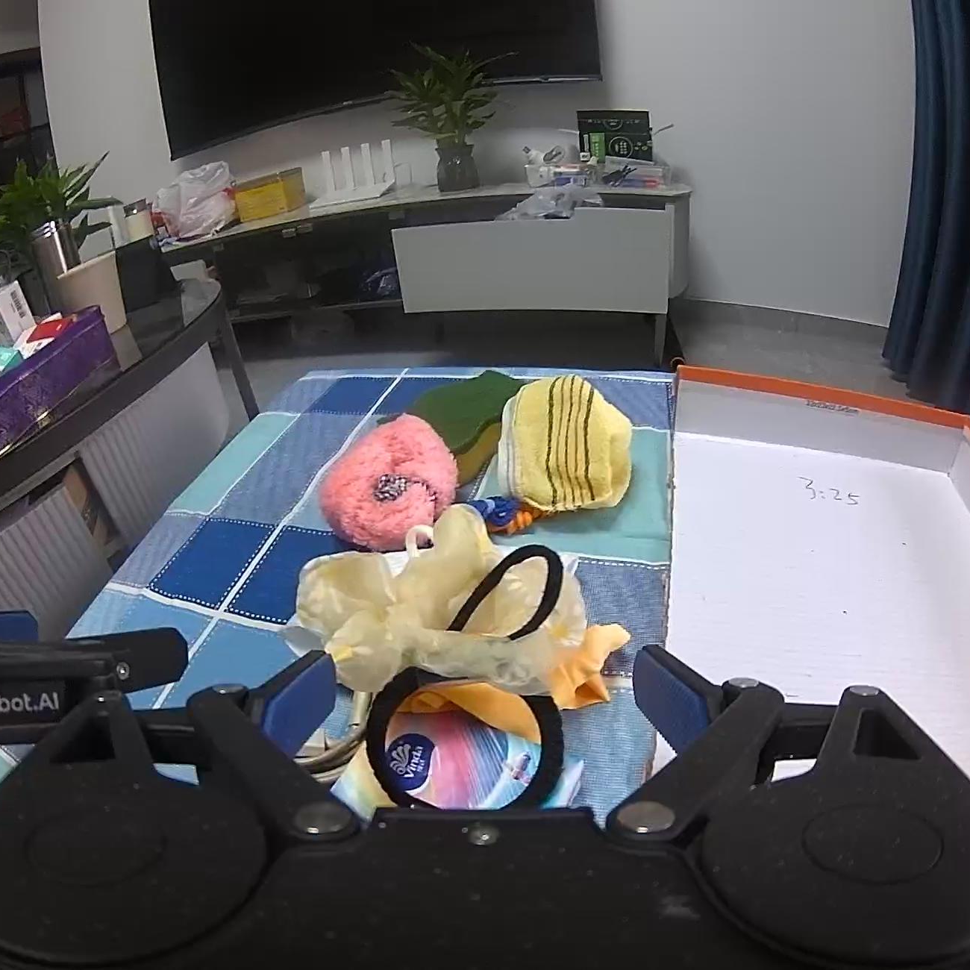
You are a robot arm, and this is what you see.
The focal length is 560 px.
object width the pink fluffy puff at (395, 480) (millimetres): 75
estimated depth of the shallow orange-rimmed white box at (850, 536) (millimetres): 264
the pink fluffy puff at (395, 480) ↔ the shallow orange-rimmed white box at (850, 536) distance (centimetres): 25.3
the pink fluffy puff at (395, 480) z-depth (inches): 11.2
